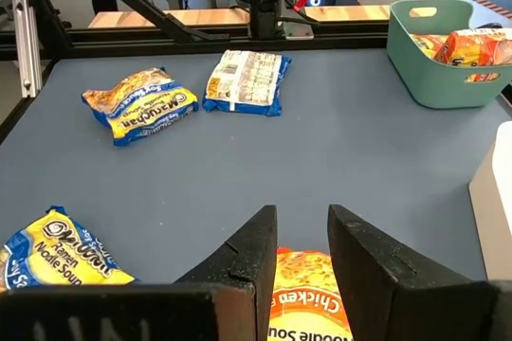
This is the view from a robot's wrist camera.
(1) Tell me the width of the blue packet located at (246, 77) in the real world.
Solution: 3.9 inches.
(2) Which one is deeper in the image, the orange packet located at (307, 318) or the green bin located at (438, 85)?
Solution: The green bin.
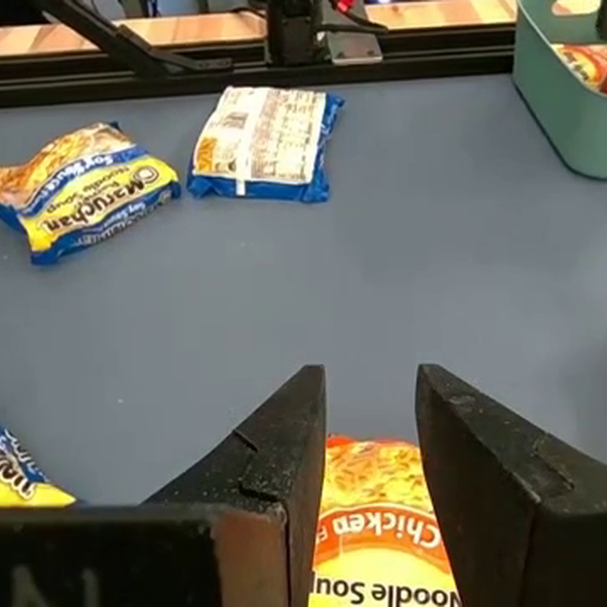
(3) Which one is deeper in the image, the blue packet located at (263, 137) or the orange packet located at (380, 550)?
Solution: The blue packet.
